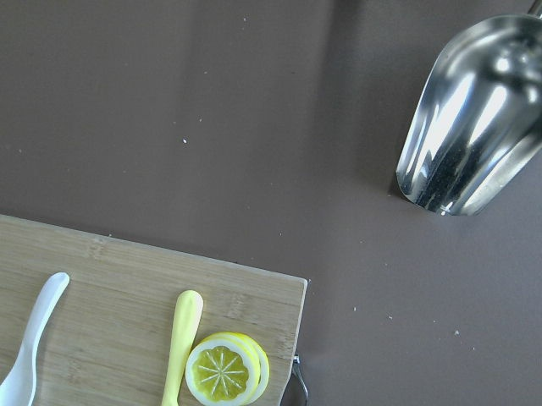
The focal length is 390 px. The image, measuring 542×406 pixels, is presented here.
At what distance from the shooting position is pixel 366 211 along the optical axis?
12.80 inches

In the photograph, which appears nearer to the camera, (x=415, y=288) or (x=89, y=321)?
(x=415, y=288)

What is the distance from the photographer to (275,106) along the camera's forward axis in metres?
0.338

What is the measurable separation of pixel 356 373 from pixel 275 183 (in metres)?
0.172

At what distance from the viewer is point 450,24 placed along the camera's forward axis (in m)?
0.317

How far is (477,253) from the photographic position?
1.021ft

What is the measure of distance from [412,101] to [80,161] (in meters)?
0.301

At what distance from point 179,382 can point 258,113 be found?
236 mm

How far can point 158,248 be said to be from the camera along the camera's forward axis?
1.128 feet

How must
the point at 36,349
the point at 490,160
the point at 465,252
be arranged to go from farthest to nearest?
the point at 36,349 → the point at 465,252 → the point at 490,160

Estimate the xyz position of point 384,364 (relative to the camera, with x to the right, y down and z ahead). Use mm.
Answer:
(93, 133, 321)

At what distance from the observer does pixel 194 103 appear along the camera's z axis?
0.350 metres

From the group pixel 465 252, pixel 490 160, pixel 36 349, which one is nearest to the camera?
pixel 490 160

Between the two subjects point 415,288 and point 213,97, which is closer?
point 415,288

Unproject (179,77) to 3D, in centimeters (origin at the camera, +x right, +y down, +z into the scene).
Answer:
(-8.4, -11.2, 35.3)

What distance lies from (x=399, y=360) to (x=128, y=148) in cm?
29.9

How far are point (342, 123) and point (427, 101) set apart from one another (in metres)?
0.069

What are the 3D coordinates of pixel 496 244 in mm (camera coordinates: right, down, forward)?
(178, 34, 309)

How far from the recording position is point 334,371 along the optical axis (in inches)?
12.88

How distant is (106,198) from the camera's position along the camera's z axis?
36.2cm

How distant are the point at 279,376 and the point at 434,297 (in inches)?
5.53

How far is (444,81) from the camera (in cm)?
28.7
